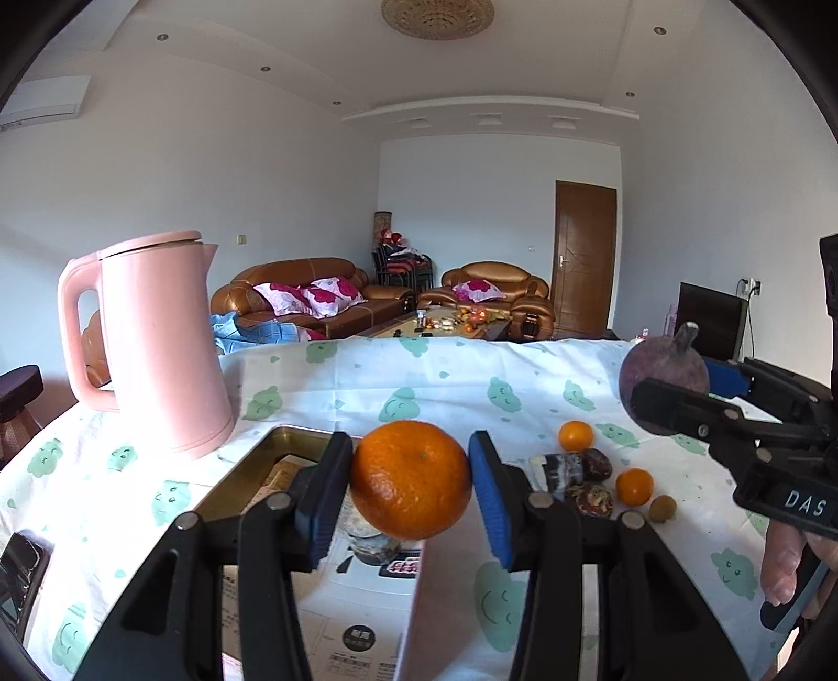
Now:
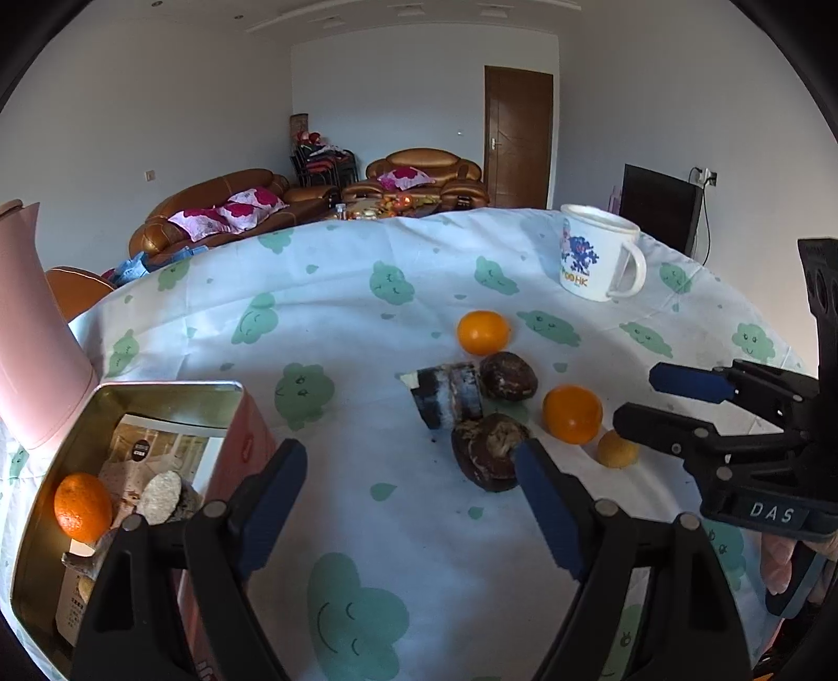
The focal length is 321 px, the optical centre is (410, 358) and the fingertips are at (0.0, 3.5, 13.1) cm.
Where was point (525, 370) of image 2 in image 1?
[605, 460]
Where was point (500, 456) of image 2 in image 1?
[595, 505]
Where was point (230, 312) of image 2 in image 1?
[375, 396]
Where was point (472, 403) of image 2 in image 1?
[577, 475]
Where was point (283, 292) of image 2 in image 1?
[421, 389]
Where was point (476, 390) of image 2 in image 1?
[581, 467]
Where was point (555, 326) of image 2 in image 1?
[622, 434]
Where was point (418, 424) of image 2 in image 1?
[542, 487]
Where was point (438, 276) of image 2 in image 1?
[537, 393]
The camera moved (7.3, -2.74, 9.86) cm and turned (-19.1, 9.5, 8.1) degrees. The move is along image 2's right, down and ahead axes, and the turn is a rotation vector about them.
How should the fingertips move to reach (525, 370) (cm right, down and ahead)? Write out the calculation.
In image 1: (605, 460)
Lens distortion: too large to triangulate
Depth by eye ≈ 20.1 cm
Right of the camera ≈ 7.6 cm
Down from the camera ≈ 0.8 cm
From the fingertips = (right, down, depth) − fingertips = (7.6, 0.8, 20.1) − (0.0, 3.5, 13.1) = (7.6, -2.7, 7.0) cm
Between the fingers? no
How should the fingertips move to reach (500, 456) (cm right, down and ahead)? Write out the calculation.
In image 1: (595, 505)
Lens distortion: too large to triangulate
Depth by eye ≈ 14.7 cm
Right of the camera ≈ 4.4 cm
Down from the camera ≈ 4.8 cm
From the fingertips = (right, down, depth) − fingertips = (4.4, 4.8, 14.7) − (0.0, 3.5, 13.1) = (4.4, 1.3, 1.6) cm
Between the fingers? maybe
